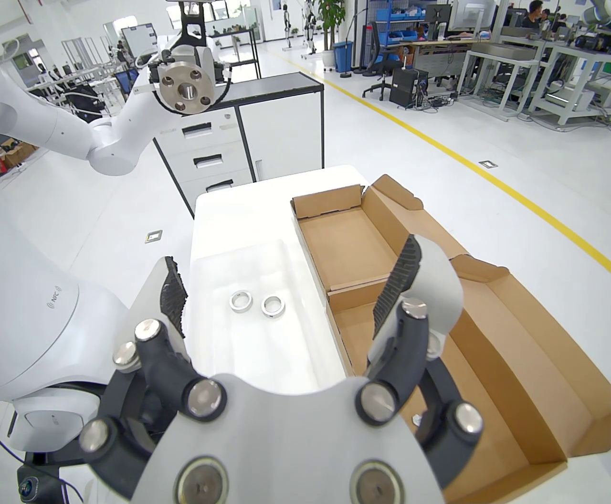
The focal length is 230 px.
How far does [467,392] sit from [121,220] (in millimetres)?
2453

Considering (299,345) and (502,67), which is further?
(502,67)

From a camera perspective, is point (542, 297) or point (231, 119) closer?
point (231, 119)

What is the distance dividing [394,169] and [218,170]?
164.2 centimetres

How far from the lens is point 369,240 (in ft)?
1.954

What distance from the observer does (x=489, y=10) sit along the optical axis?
274.0 centimetres

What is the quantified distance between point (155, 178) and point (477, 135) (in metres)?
3.518

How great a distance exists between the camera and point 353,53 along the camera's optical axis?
4475 mm

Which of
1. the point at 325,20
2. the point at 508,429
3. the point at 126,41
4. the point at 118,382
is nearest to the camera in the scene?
the point at 118,382

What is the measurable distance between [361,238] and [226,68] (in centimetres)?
46.0

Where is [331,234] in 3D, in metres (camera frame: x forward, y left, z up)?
(0.626, -0.096, 0.020)

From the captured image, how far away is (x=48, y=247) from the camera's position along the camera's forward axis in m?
1.847

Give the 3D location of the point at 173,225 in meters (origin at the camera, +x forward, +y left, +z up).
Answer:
(1.824, 0.966, 0.121)

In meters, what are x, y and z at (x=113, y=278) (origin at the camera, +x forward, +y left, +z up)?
(1.511, 1.203, -0.251)

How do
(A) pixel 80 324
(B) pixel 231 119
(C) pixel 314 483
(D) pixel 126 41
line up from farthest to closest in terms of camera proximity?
(D) pixel 126 41 > (B) pixel 231 119 > (A) pixel 80 324 > (C) pixel 314 483

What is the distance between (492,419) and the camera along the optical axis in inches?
12.28

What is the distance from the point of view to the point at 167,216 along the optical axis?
6.287ft

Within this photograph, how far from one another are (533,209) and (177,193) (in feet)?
9.584

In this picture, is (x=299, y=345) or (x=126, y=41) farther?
(x=126, y=41)

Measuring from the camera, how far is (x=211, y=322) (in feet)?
1.562

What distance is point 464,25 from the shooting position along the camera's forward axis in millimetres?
2879

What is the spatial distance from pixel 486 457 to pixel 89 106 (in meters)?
5.643

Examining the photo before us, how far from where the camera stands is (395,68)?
3187 mm
